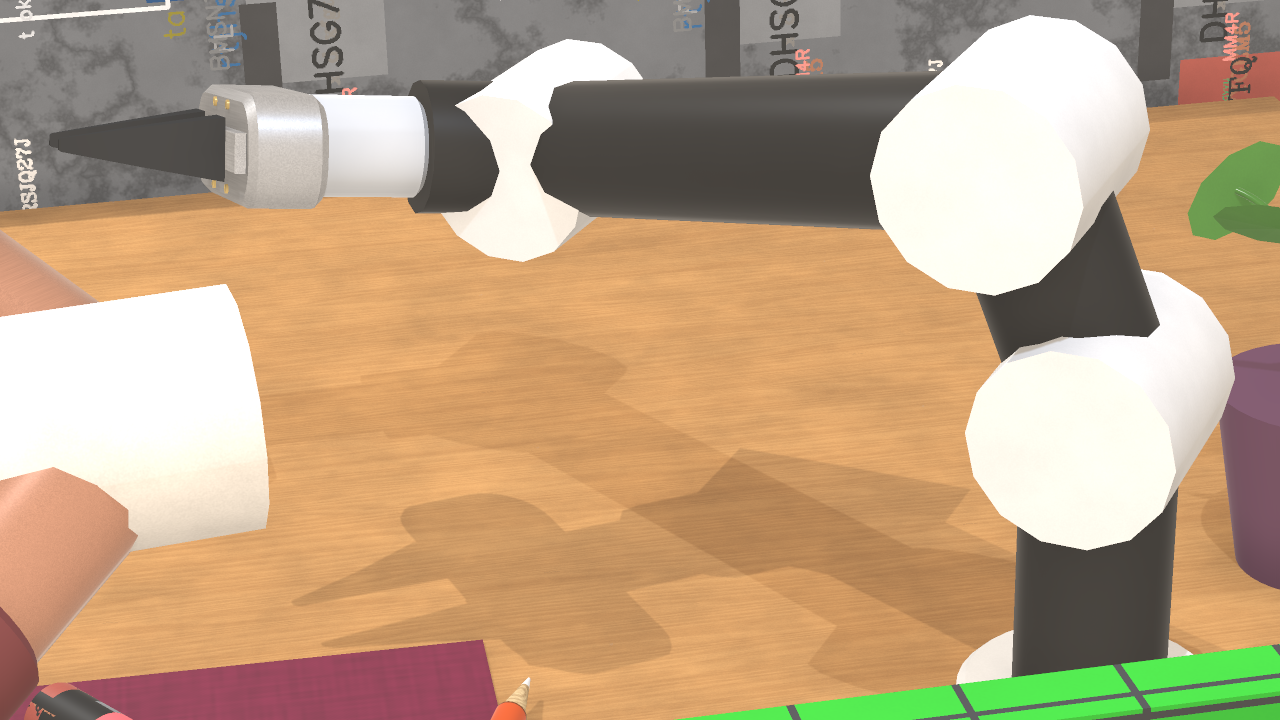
The range from the camera to the point at <1065, 248> is 114.3 cm.
The range from the camera to the point at <1165, 410> is 115.9 cm.
The range from the camera to the point at <1000, 474> is 119.7 cm.
The range from the camera to the point at <91, 706> is 127.8 cm.
